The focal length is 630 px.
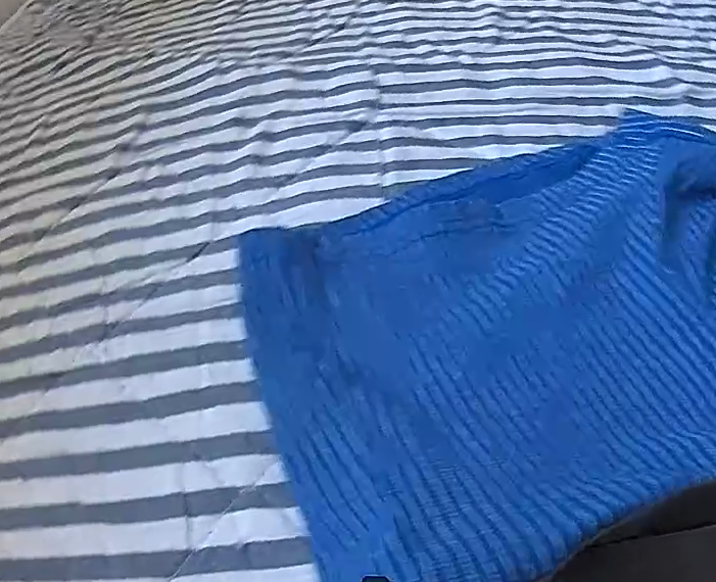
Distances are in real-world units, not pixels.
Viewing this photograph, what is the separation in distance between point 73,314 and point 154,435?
90 millimetres

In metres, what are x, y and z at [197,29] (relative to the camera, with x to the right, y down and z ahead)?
(-0.140, -0.223, 0.487)

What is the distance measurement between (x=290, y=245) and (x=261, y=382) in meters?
0.07

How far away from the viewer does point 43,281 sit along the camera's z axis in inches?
11.94

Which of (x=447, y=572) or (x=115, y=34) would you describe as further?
(x=115, y=34)

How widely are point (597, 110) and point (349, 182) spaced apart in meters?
0.15

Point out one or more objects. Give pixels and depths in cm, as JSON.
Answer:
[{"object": "blue shorts", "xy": [607, 346], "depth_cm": 22.0}, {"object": "striped bed", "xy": [87, 369], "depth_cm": 25.9}]

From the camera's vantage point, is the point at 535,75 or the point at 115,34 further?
the point at 115,34

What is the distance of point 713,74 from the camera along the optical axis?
1.222 ft

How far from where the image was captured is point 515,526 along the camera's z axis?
0.584 ft

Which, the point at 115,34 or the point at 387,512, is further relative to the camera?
the point at 115,34

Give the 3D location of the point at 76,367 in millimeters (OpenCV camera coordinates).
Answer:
(-127, 27, 261)

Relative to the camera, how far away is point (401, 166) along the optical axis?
31.9cm

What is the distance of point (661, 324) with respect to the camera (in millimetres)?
222

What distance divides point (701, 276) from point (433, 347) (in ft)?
0.39

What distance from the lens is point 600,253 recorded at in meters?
0.25

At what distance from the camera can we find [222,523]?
8.00 inches

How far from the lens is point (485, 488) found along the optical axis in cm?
18.9
